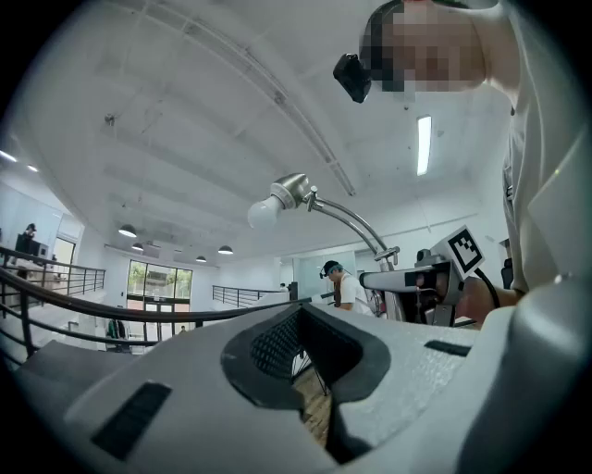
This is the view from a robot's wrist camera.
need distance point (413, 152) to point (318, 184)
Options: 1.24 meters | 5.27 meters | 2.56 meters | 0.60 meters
2.56 meters
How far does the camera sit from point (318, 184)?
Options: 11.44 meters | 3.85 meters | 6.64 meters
3.85 meters
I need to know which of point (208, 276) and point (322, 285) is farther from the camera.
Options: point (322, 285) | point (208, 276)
point (208, 276)
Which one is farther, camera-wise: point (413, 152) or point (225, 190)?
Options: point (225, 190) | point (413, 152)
point (225, 190)
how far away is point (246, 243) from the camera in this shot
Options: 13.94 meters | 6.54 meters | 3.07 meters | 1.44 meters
6.54 meters
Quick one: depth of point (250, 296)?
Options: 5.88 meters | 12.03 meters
5.88 meters
